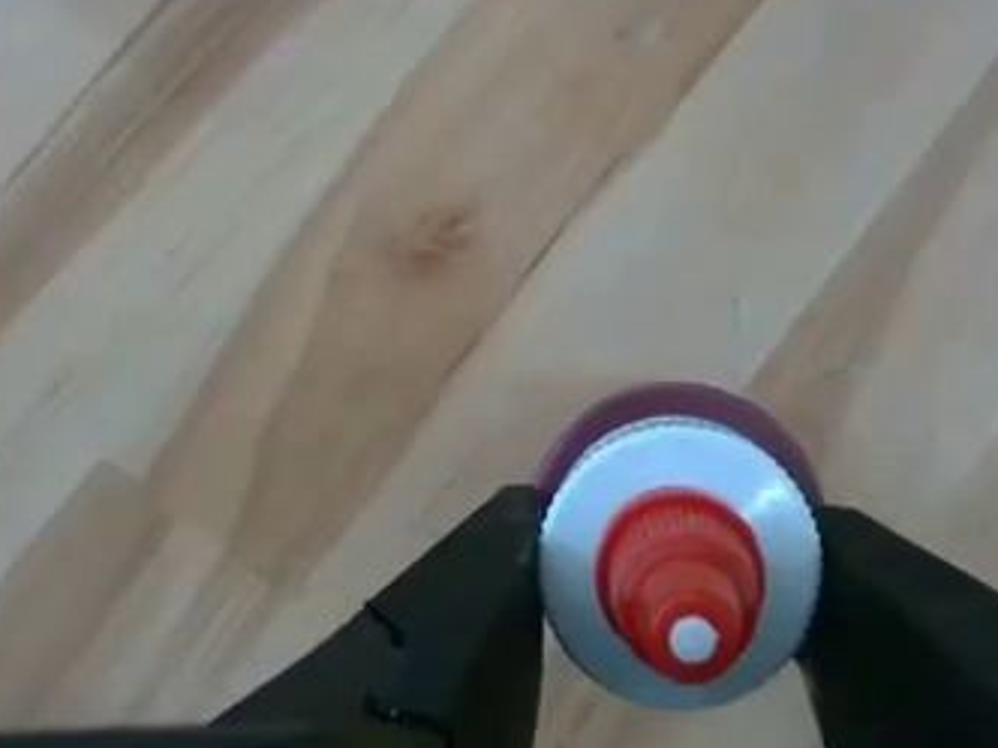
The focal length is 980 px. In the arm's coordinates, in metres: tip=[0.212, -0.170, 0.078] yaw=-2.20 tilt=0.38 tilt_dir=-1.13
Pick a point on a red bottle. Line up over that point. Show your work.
Red bottle: at (677, 566)
Where the gripper would land: (681, 540)
Offset right in the picture ≈ -0.006 m
Offset up in the picture ≈ 0.002 m
Picture right, in the arm's axes = (cos(yaw), sin(yaw)) = (cos(-2.20), sin(-2.20)) = (-0.589, -0.808)
Picture up, in the arm's axes = (-sin(yaw), cos(yaw)) = (0.808, -0.589)
Move = offset right × picture right + offset up × picture up = -0.006 × (-0.589, -0.808) + 0.002 × (0.808, -0.589) = (0.005, 0.004) m
Target = tip + move = (0.212, -0.170) + (0.005, 0.004) = (0.217, -0.166) m
Length of the move = √(0.005² + 0.004²) = 0.006 m
Lined up already (within 0.02 m)? 0.006 < 0.02, so yes
